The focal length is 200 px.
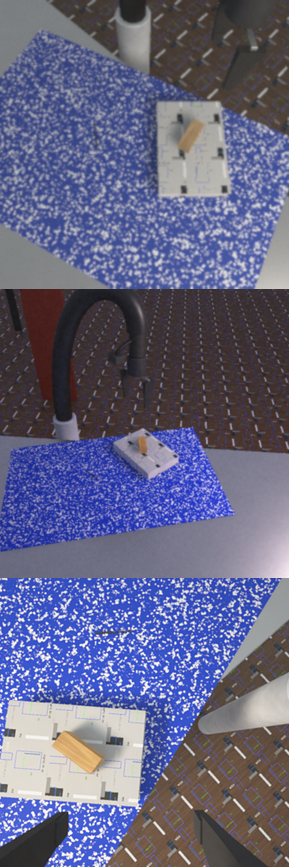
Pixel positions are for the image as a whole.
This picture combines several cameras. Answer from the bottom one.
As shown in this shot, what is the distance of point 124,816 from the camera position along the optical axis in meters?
0.313

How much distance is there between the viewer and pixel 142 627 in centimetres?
34.1

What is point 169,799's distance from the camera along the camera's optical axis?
913 millimetres

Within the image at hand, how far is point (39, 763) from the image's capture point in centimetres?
29.7

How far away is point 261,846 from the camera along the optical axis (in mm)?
873

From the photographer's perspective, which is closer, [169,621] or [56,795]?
[56,795]

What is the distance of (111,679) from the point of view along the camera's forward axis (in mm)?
335

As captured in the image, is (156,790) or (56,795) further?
(156,790)

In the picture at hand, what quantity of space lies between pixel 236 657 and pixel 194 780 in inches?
27.52

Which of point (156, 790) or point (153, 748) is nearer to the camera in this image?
point (153, 748)

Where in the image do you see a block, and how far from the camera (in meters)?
[78, 751], 0.273 meters

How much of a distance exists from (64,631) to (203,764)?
2.577 ft

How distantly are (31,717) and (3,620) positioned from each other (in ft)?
0.605

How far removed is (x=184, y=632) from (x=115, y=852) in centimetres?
94.4

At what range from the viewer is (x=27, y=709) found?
305 millimetres

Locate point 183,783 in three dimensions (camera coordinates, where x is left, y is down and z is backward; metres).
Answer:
(-0.181, 0.281, -0.916)

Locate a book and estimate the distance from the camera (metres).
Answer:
(56, 772), 0.295 metres

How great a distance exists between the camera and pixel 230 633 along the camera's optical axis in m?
0.332

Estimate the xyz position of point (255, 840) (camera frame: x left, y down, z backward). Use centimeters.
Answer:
(-50.2, 53.1, -87.6)
